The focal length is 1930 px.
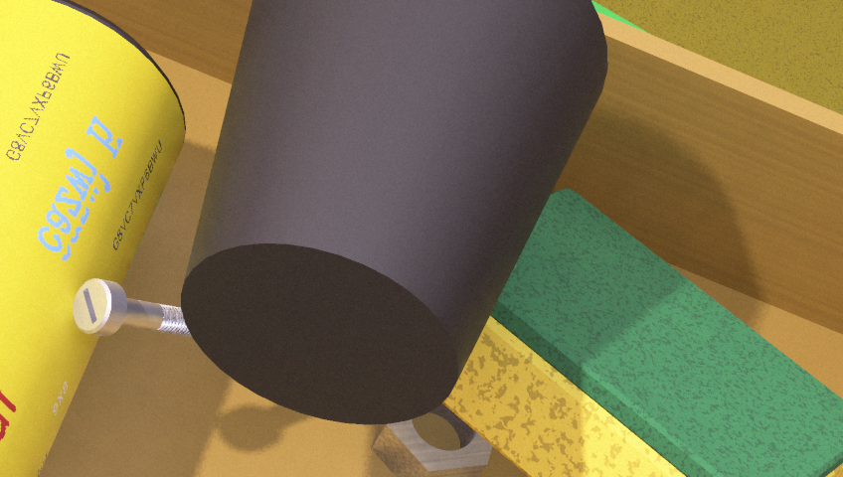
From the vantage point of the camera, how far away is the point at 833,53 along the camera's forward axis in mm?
1665

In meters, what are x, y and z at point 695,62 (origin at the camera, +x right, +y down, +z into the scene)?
(0.065, -0.042, 0.456)

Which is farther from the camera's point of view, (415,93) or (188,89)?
(188,89)

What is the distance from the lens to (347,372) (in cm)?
37.8

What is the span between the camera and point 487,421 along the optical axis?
433mm

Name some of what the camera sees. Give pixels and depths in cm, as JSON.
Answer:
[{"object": "bolt", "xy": [113, 311], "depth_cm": 39.0}]

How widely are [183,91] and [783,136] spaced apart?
153mm

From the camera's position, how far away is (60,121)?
404 mm

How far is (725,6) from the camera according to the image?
1656 mm

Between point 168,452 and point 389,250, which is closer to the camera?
point 389,250

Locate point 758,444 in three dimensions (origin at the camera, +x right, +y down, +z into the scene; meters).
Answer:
(0.073, 0.045, 0.419)

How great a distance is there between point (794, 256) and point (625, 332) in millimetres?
84

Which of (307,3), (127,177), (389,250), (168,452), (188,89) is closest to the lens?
(389,250)

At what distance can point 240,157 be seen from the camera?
37.2 cm

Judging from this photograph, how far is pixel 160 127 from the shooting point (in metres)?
0.43

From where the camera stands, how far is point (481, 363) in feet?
1.41

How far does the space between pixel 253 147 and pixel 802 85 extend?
4.323 feet
